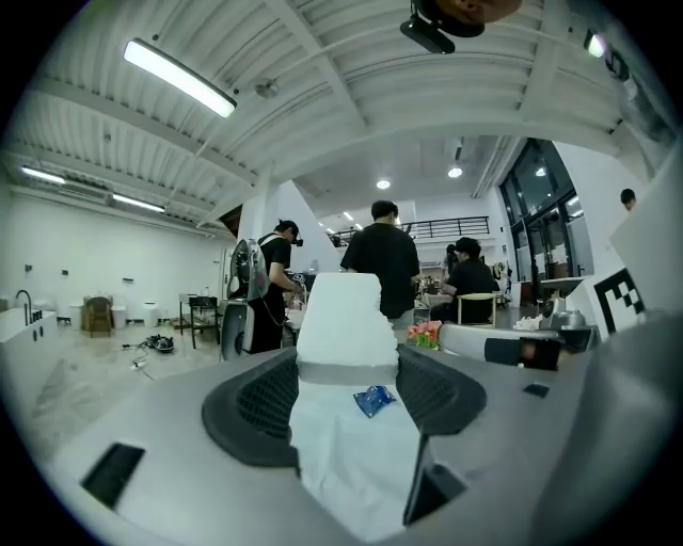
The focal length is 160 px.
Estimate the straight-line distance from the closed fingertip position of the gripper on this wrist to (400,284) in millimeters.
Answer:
1006

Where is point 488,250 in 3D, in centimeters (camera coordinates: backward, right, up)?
(-538.2, 596.3, 76.4)

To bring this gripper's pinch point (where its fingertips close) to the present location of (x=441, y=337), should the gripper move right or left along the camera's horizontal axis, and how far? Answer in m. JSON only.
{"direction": "right", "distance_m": 0.086}

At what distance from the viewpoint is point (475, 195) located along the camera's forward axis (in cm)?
541.1

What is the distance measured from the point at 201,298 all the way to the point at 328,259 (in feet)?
12.091

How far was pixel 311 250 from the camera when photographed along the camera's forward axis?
4.256 metres

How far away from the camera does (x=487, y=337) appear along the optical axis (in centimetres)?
9.8

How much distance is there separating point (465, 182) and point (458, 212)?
1.371m

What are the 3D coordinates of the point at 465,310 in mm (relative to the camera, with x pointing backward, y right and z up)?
(-1247, 1106, -390)

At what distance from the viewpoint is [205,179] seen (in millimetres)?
2084

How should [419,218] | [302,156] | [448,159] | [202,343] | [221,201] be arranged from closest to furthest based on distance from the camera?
[302,156] → [202,343] → [221,201] → [448,159] → [419,218]

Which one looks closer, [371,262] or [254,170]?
[371,262]

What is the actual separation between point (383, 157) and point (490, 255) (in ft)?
18.793

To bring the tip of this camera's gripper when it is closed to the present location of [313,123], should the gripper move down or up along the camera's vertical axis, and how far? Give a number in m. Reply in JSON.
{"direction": "up", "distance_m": 1.698}

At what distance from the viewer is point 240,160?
6.118 feet

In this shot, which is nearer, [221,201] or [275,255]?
[275,255]

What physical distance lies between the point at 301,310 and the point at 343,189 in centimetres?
674.8

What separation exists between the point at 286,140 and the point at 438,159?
18.378 feet

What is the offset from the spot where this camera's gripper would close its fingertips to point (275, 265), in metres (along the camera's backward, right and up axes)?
(-0.921, -0.471, 0.076)

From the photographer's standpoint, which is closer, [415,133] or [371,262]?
[371,262]

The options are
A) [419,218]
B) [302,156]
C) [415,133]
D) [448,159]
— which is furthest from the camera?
[419,218]

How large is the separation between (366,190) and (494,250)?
5.986 metres

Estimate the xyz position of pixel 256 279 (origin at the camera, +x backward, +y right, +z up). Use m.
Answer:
(-0.930, -0.550, -0.072)

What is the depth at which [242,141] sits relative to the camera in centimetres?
153.4

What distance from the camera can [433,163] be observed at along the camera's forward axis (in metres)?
4.929

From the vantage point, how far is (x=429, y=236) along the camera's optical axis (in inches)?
249.93

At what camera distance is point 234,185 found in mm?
2375
